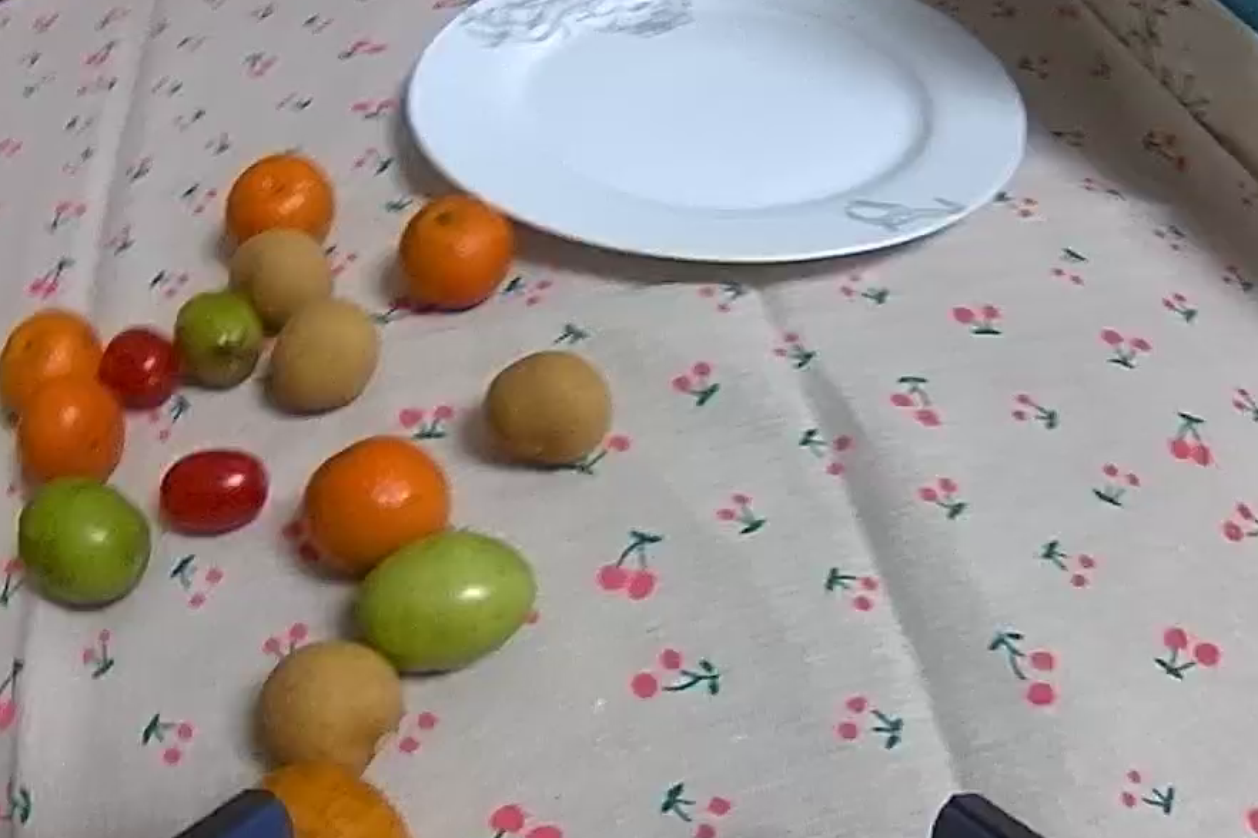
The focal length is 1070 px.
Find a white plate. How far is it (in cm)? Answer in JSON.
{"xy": [735, 107], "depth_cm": 33.1}
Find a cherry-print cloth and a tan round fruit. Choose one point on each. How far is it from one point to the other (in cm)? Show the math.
Cherry-print cloth: at (1185, 506), depth ≈ 23.6 cm
Tan round fruit: at (544, 404), depth ≈ 23.7 cm
Offset across the image ≈ 15.9 cm
Depth offset = 23.7 − 23.6 = 0.1 cm
Total distance = √(offset across the image² + depth offset²) = √(15.9² + 0.1²) = 15.9 cm
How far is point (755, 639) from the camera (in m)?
0.221
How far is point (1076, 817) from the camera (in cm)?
19.2
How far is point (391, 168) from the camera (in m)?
0.322
